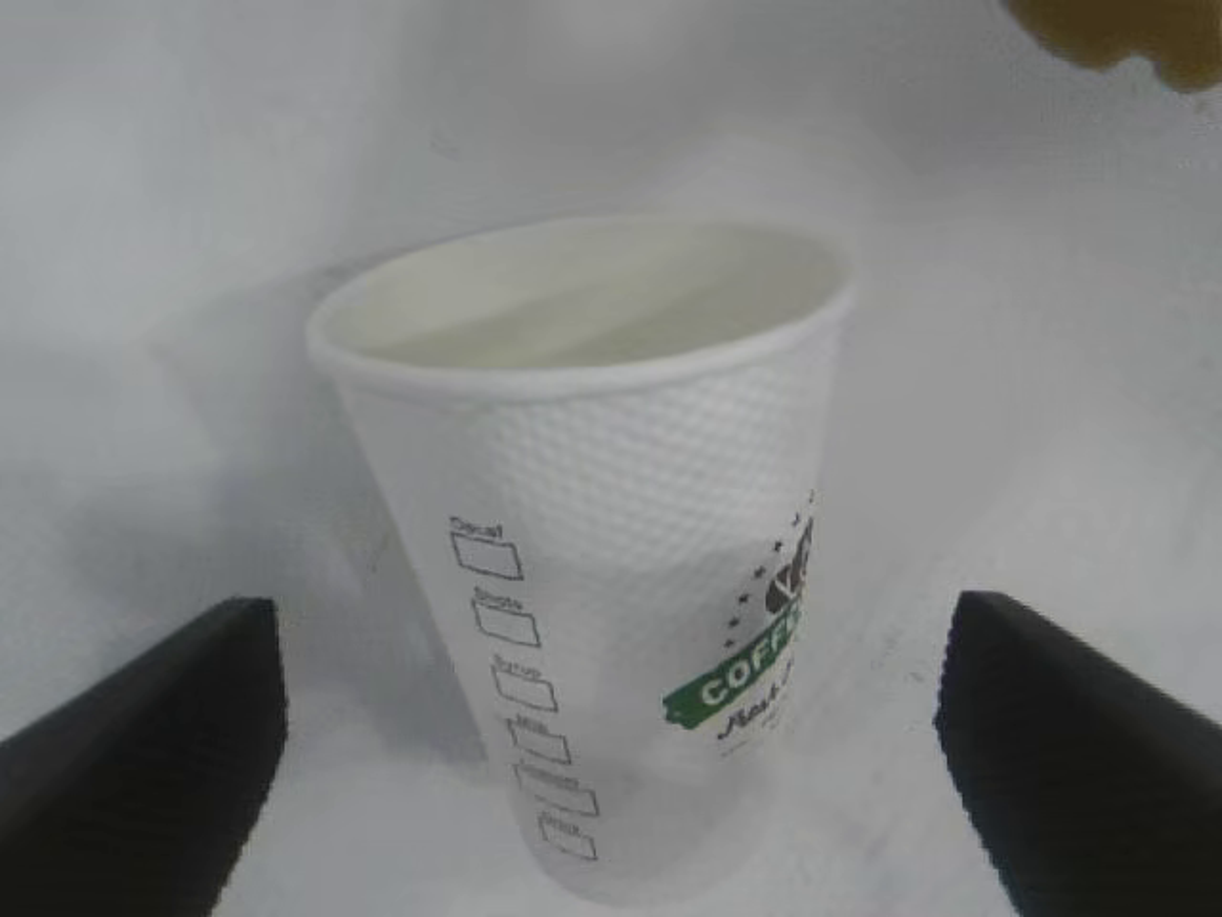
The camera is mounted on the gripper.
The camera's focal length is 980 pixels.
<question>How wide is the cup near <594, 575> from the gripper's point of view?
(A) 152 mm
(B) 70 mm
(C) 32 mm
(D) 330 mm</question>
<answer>B</answer>
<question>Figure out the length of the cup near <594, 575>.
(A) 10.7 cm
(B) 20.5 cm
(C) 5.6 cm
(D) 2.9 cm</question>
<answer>A</answer>
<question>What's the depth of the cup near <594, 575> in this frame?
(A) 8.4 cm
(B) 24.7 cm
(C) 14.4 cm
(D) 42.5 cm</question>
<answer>C</answer>
